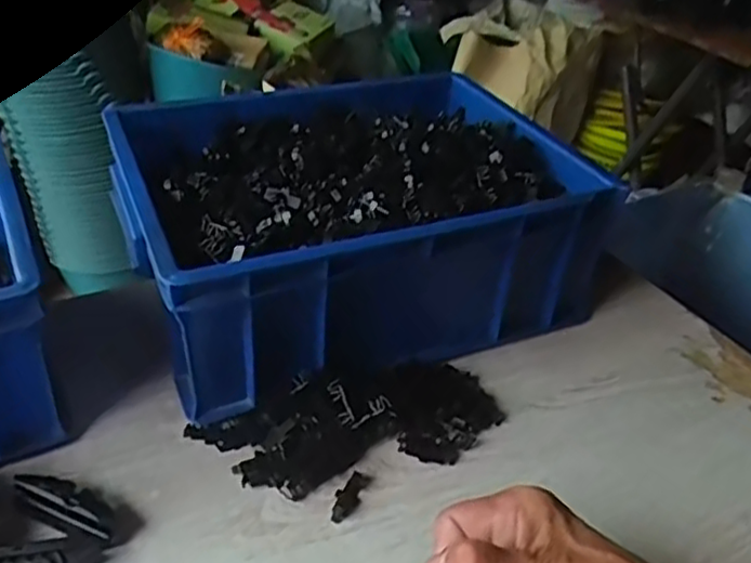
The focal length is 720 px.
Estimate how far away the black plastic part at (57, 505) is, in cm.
40.9
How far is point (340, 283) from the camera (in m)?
0.499
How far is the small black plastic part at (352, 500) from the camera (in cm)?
43.5
